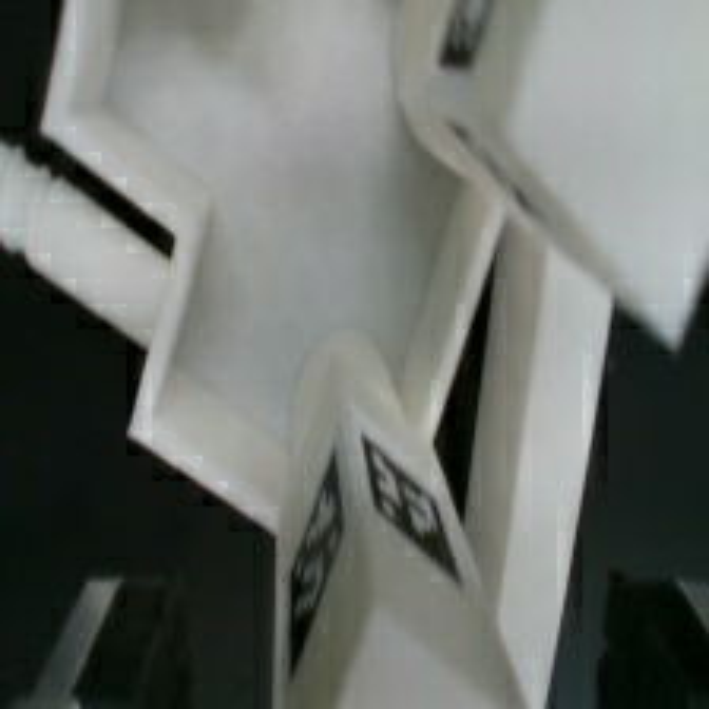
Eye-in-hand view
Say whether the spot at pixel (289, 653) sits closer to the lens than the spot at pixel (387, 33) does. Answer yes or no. yes
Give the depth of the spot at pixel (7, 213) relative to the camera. I'd estimate 115 millimeters.
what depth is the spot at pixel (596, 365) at Roughly 131 millimeters.
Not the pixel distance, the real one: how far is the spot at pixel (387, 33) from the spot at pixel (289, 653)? Roughly 95 millimeters in a straight line.
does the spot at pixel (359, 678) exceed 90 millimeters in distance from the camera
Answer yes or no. no
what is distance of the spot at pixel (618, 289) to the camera It's 66 millimeters away.
